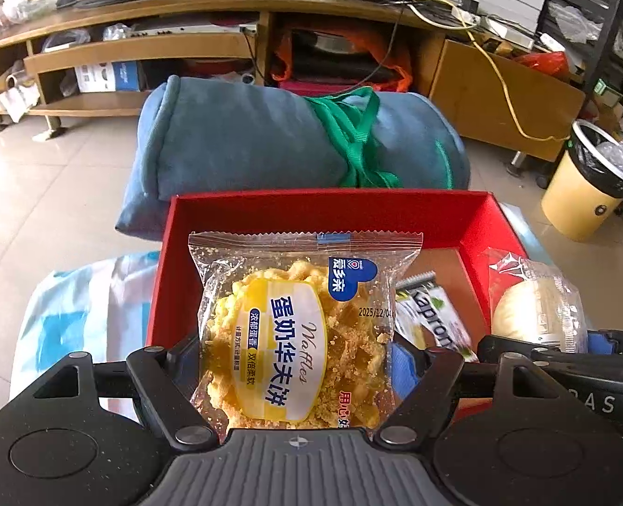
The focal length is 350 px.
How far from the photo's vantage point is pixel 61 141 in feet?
2.780

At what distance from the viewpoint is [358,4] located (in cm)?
62.2

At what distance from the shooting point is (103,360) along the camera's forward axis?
231 mm

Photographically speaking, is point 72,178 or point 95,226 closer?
point 95,226

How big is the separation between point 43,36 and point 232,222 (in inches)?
37.27

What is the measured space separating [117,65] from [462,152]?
88.5 cm

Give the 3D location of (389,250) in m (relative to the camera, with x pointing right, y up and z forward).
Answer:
(0.034, 0.001, 0.149)

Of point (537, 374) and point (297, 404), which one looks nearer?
point (537, 374)

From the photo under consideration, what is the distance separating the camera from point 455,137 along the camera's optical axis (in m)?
0.380

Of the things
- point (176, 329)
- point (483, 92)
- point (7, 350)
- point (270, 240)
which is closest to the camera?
point (270, 240)

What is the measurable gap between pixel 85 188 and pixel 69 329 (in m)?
0.637

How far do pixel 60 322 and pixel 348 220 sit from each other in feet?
0.902

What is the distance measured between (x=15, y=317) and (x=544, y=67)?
50.47 inches

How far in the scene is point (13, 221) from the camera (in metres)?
0.640

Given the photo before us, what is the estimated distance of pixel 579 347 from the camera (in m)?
0.145

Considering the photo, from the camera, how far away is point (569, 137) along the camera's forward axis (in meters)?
0.716

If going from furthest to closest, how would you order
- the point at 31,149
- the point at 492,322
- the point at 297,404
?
the point at 31,149, the point at 492,322, the point at 297,404

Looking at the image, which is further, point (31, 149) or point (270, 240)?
point (31, 149)

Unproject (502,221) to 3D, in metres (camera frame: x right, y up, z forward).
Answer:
(0.170, 0.028, 0.274)

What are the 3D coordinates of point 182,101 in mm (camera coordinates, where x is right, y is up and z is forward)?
(-120, 143, 288)

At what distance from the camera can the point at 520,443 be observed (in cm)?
5.1

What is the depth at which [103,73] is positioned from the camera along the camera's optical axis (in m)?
0.758

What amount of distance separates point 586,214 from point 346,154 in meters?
0.819
